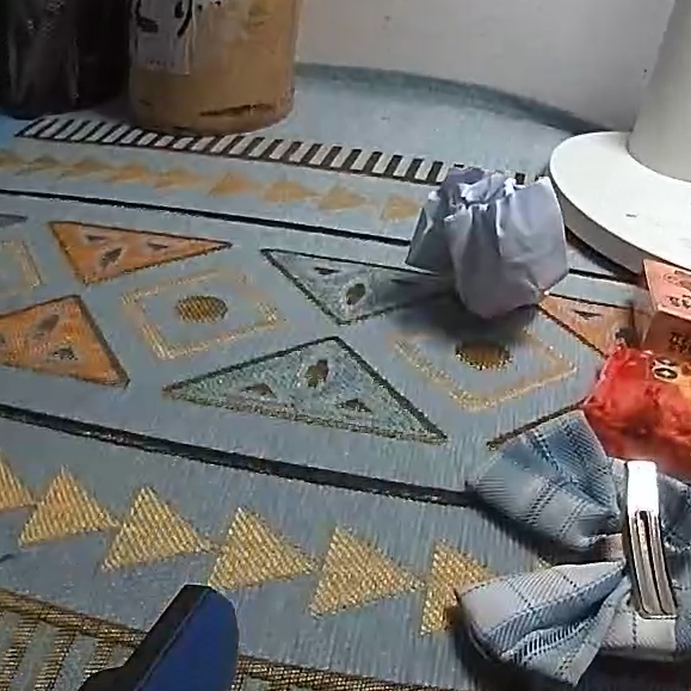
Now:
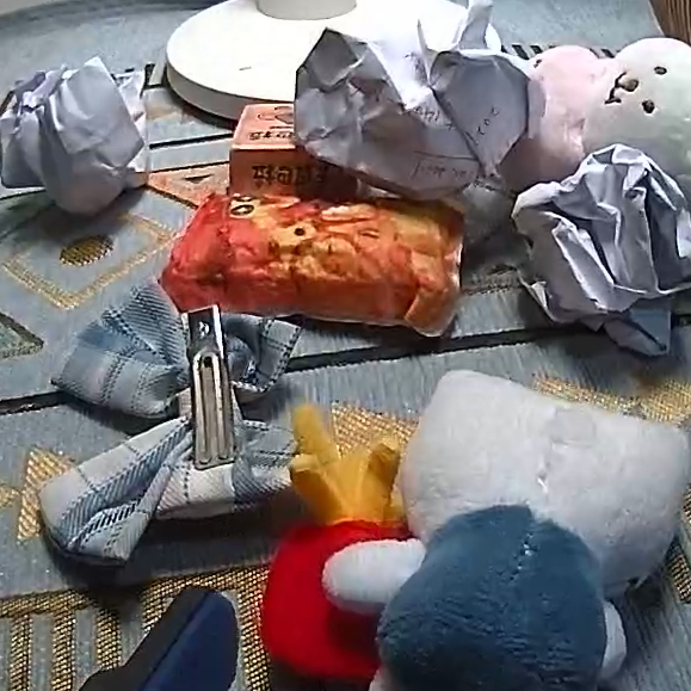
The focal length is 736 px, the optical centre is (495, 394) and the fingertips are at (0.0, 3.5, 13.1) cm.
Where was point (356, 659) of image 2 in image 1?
out of view
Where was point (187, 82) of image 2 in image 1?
[578, 213]
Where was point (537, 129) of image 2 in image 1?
out of view
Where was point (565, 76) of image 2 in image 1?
out of view
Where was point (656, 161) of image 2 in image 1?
out of view
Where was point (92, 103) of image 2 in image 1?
[535, 221]
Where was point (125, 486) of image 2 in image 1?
[560, 612]
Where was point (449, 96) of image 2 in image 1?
out of view
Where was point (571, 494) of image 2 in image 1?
out of view
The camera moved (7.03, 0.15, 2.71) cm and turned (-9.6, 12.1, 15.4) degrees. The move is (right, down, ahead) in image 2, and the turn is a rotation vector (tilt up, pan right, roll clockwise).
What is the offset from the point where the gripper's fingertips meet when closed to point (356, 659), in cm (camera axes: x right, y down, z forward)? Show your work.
Match in image 1: out of view, so can't triangulate
Depth by eye ≈ 12.6 cm
Right of the camera ≈ -2.5 cm
Down from the camera ≈ 4.8 cm
From the fingertips = (right, down, depth) - fingertips = (-2.5, 4.8, 12.6) - (0.0, 3.5, 13.1) = (-2.5, 1.3, -0.5) cm
Between the fingers? maybe
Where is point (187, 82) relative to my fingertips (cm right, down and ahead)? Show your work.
Match in image 1: (578, 213)
Lens distortion: too large to triangulate
Depth by eye ≈ 26.9 cm
Right of the camera ≈ -12.9 cm
Down from the camera ≈ -13.0 cm
From the fingertips = (right, down, depth) - fingertips = (-12.9, -13.0, 26.9) - (0.0, 3.5, 13.1) = (-12.9, -16.5, 13.8) cm
Between the fingers? no
